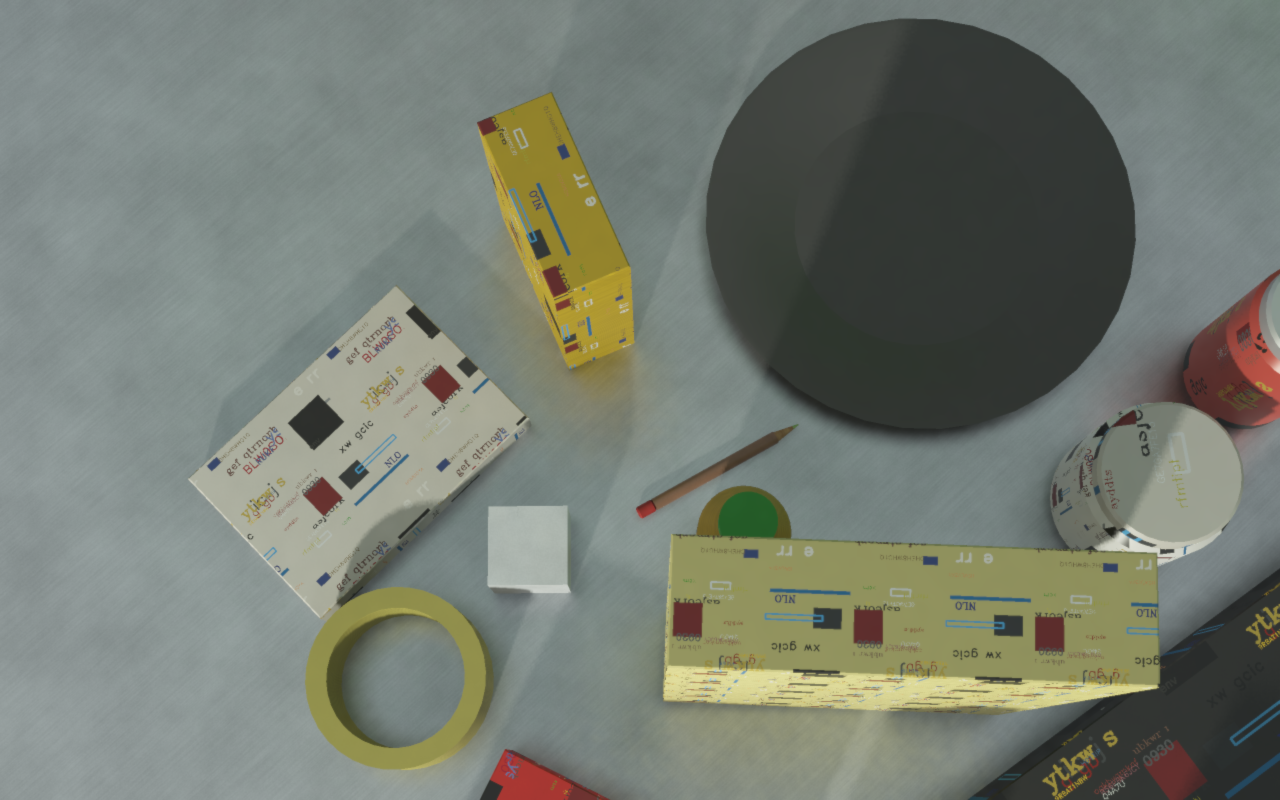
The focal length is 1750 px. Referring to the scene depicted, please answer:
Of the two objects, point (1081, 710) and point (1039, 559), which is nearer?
point (1039, 559)

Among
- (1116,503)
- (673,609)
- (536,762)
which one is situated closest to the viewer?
(673,609)

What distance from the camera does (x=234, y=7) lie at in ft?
3.588

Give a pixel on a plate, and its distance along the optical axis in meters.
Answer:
(920, 223), 1.056 meters

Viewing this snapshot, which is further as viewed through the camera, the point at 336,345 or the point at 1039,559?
the point at 336,345

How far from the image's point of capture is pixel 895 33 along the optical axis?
1067 millimetres

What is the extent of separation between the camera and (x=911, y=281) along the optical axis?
1.049 m

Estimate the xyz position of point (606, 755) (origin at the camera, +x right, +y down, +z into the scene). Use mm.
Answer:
(-19, 202, 996)

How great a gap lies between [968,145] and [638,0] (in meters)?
0.223

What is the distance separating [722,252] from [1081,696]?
378 mm

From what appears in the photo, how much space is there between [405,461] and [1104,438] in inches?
15.35

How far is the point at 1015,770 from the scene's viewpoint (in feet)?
3.174

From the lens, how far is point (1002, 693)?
0.766 metres

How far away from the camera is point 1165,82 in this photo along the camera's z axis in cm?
107.8

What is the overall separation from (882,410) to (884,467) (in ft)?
0.117

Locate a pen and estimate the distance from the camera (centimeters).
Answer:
(712, 472), 102.2 centimeters

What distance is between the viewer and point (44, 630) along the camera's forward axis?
101.4 cm

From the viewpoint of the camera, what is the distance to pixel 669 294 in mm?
1053

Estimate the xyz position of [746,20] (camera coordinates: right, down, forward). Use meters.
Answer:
(0.066, -0.236, 1.089)
